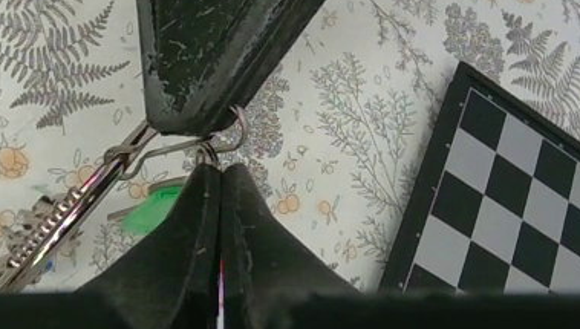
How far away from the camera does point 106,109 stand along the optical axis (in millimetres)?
394

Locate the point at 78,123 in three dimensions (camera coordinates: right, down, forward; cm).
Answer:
(-12.7, -2.5, 38.5)

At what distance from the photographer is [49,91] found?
0.381 metres

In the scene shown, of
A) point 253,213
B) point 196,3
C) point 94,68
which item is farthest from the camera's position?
point 94,68

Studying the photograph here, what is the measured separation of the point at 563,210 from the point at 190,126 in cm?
43.9

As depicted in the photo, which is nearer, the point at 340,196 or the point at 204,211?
the point at 204,211

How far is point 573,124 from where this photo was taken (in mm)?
570

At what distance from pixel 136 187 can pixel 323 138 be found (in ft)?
0.444

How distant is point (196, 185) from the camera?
128 mm

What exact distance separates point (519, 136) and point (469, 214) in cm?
8.2

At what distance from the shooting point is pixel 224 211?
0.114 meters

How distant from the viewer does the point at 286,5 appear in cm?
13.2

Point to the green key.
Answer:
(155,213)

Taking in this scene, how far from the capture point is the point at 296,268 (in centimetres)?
9.0

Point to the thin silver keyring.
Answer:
[228,132]

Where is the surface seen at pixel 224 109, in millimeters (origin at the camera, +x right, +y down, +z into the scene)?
(-14, -12, 137)

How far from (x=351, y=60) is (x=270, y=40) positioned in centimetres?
35.7

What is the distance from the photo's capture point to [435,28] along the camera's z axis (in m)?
0.527

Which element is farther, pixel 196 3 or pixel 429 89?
pixel 429 89
